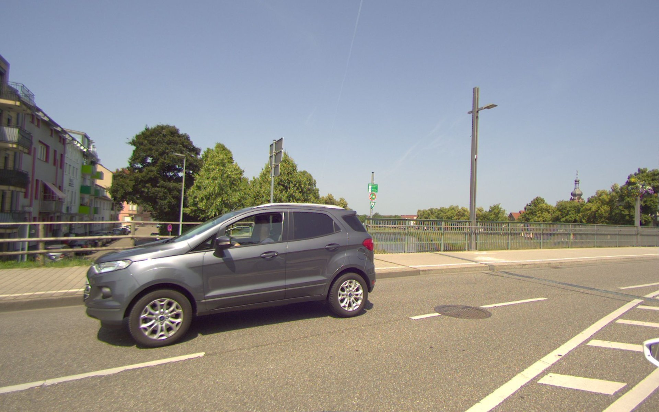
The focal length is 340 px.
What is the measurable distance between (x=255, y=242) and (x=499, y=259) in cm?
973

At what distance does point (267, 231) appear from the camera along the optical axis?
14.9 feet

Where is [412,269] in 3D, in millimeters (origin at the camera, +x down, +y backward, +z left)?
(1597, -9227, -2190)

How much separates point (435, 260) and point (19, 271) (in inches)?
418

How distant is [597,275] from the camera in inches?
368

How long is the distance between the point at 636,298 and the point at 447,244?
7948 millimetres

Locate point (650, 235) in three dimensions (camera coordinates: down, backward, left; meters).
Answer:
(1.77, -22.76, -21.44)

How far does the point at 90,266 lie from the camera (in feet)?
26.4

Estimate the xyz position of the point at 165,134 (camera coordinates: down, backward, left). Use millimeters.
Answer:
(-8002, -37965, 18661)

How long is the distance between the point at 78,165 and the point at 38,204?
17236mm

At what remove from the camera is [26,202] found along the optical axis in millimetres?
28366

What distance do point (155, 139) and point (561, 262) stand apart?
38830 mm

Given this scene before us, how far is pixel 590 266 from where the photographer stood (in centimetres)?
1136

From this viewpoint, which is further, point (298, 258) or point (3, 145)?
point (3, 145)

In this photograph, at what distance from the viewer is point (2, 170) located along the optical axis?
21650mm

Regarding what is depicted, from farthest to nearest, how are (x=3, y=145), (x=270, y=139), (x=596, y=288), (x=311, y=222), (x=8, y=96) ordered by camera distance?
(x=8, y=96) → (x=3, y=145) → (x=270, y=139) → (x=596, y=288) → (x=311, y=222)

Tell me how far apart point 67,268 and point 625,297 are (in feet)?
38.8

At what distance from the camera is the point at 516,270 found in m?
10.1

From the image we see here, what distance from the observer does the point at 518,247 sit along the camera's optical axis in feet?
53.1

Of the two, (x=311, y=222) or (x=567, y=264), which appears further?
(x=567, y=264)

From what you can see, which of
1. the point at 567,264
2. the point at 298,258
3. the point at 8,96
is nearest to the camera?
the point at 298,258

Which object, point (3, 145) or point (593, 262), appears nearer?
point (593, 262)

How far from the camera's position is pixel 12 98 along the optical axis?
21.8m
